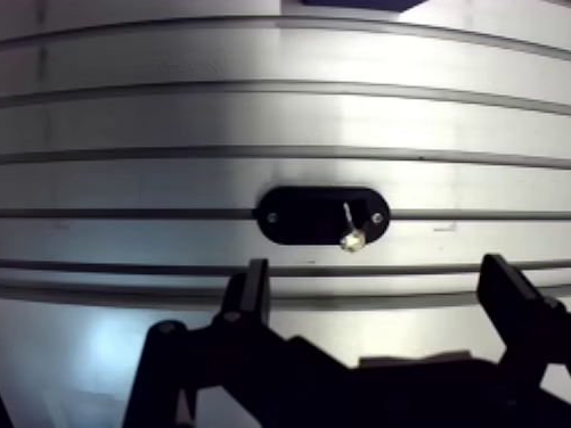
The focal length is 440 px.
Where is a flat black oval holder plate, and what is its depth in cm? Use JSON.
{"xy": [299, 214], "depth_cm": 33.7}
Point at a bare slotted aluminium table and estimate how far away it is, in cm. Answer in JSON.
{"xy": [161, 103], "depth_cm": 31.5}
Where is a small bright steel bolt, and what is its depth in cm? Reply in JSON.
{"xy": [353, 233], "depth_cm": 30.2}
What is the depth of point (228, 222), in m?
0.347
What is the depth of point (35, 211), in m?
0.336
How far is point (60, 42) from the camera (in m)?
0.293
